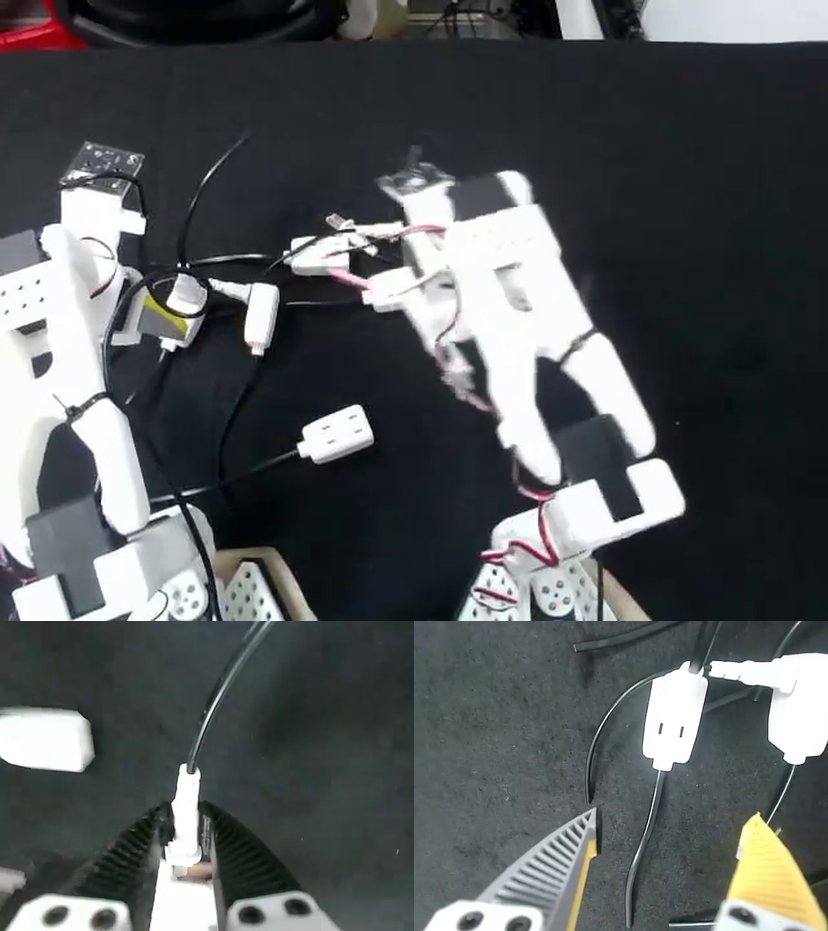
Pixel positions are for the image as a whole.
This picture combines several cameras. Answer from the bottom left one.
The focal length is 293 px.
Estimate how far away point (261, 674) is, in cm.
15.8
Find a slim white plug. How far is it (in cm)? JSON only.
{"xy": [186, 791], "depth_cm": 12.5}
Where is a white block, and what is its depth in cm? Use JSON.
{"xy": [42, 741], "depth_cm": 17.0}
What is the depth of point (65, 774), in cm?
20.7
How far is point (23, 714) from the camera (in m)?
0.172
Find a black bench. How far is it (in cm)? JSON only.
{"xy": [336, 750], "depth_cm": 18.3}
